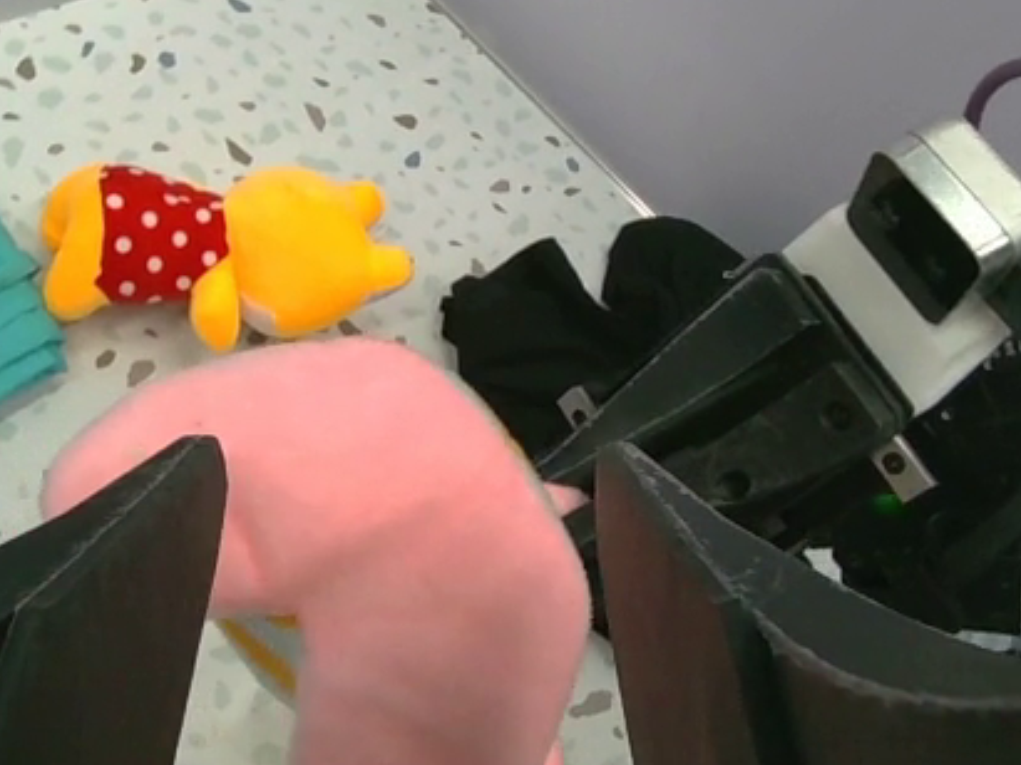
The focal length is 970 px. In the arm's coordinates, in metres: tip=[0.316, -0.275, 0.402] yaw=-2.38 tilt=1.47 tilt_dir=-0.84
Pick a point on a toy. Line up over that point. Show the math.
Toy: at (276, 254)
Going straight down, the gripper lands at: (365, 510)
Error right in the picture ≈ 0.022 m (measured parallel to the ground, though from here the point appears left of the landing spot)
Error up in the picture ≈ 0.276 m
Picture right, in the arm's axes = (cos(yaw), sin(yaw)) = (cos(-2.38), sin(-2.38)) = (-0.724, -0.690)
Picture up, in the arm's axes = (-sin(yaw), cos(yaw)) = (0.690, -0.724)
Move = error right * picture right + error up * picture up = 0.022 * (-0.724, -0.690) + 0.276 * (0.690, -0.724) = (0.175, -0.215) m
New position = tip + move = (0.316, -0.275) + (0.175, -0.215) = (0.491, -0.490) m
Distance to move = sqrt(0.175^2 + (-0.215)^2) = 0.277 m
Lined up to begin with (within 0.02 m)? 0.277 >= 0.02, so no
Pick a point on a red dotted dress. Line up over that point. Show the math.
Red dotted dress: at (165, 239)
Going straight down, the gripper lands at: (365, 510)
Error right in the picture ≈ -0.040 m
Error up in the picture ≈ 0.270 m
Picture right, in the arm's axes = (cos(yaw), sin(yaw)) = (cos(-2.38), sin(-2.38)) = (-0.724, -0.690)
Picture up, in the arm's axes = (-sin(yaw), cos(yaw)) = (0.690, -0.724)
Move = error right * picture right + error up * picture up = -0.040 * (-0.724, -0.690) + 0.270 * (0.690, -0.724) = (0.215, -0.168) m
New position = tip + move = (0.316, -0.275) + (0.215, -0.168) = (0.531, -0.443) m
Distance to move = sqrt(0.215^2 + (-0.168)^2) = 0.273 m
Lined up to begin with (within 0.02 m)? 0.273 >= 0.02, so no
